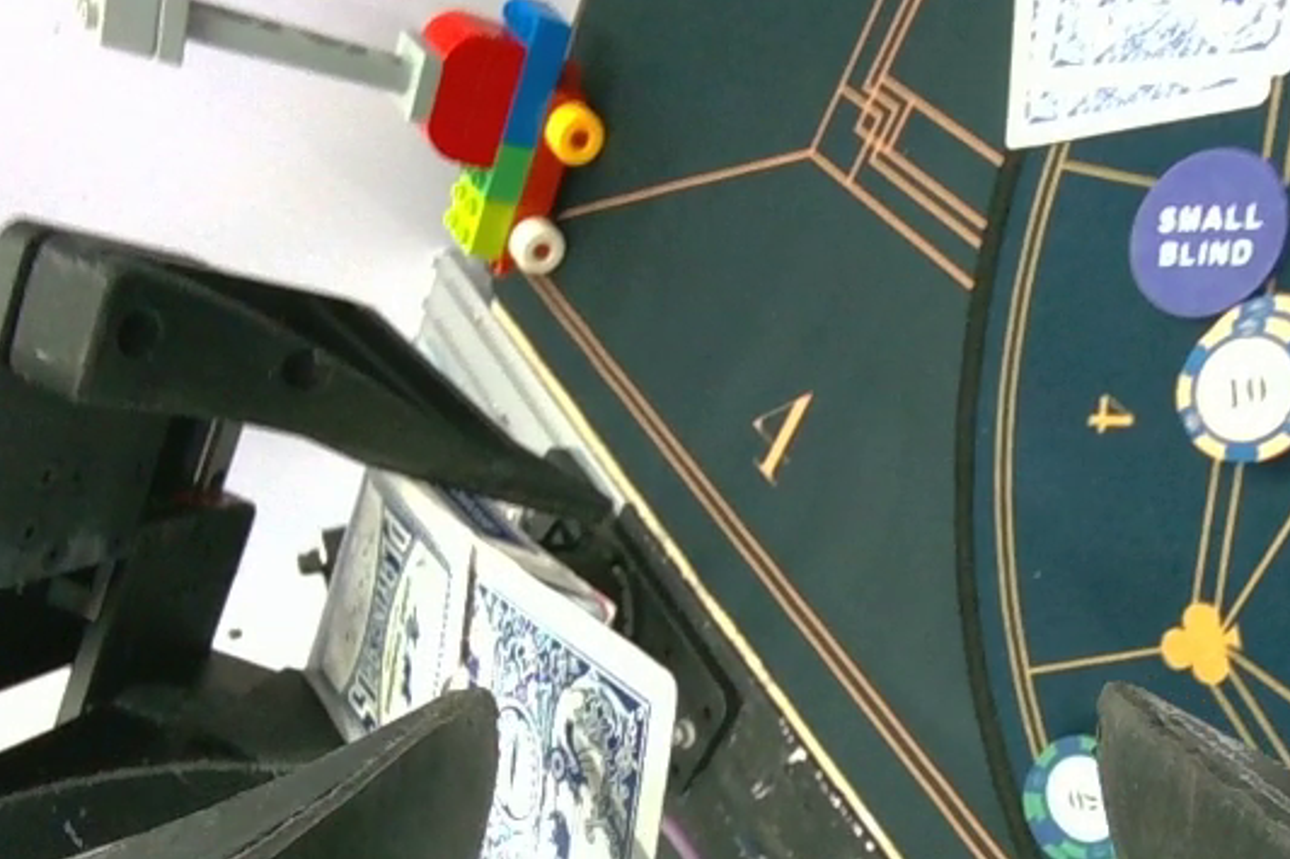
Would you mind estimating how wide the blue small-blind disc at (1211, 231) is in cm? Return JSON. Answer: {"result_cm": 4.6}
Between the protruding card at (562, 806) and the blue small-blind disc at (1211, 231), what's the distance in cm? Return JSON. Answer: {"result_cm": 25.0}
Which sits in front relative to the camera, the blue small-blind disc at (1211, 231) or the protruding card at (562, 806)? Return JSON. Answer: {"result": "protruding card"}
